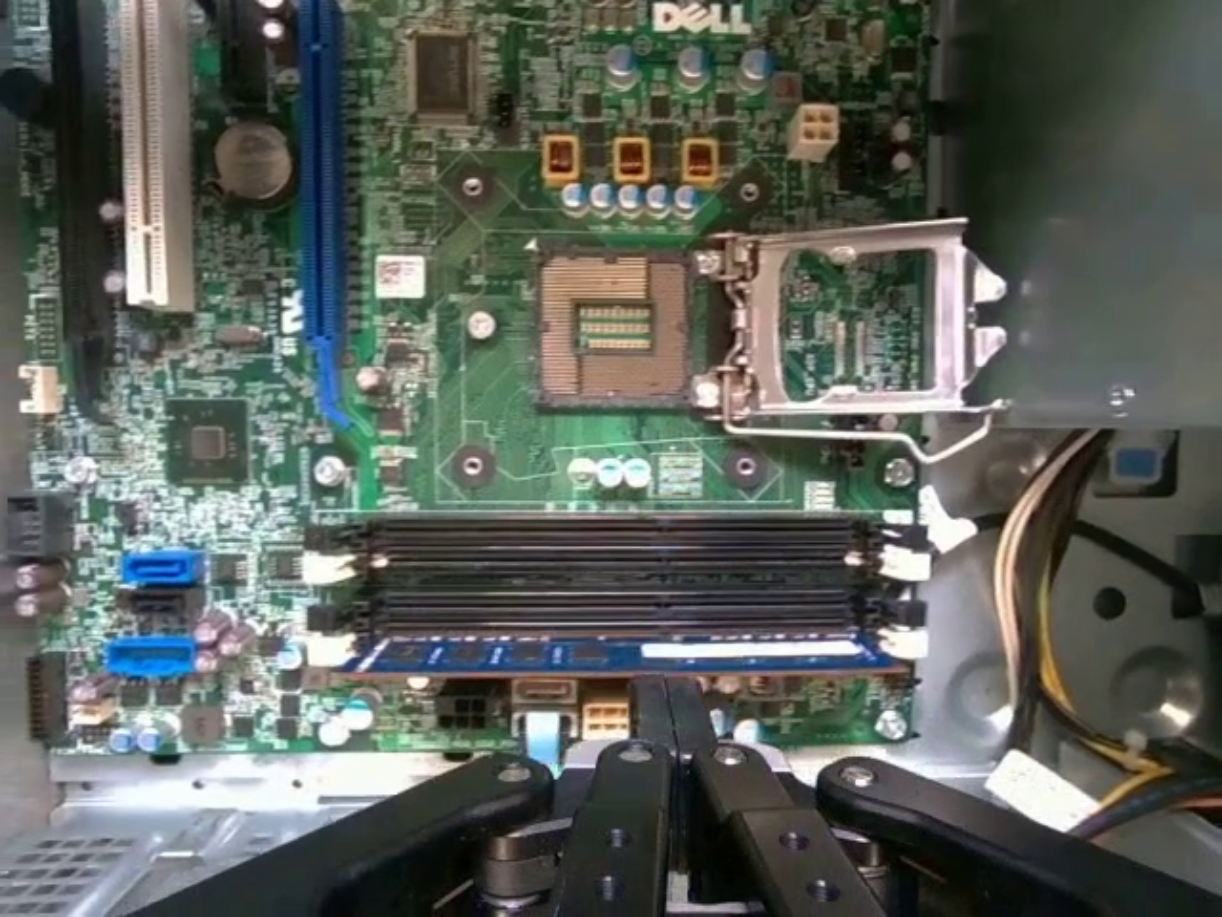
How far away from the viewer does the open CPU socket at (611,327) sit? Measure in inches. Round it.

8

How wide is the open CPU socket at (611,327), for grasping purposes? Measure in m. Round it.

0.04

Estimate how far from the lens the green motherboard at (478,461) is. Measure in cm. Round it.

21

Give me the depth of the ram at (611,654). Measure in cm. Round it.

19

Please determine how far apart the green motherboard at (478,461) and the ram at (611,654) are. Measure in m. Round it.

0.06

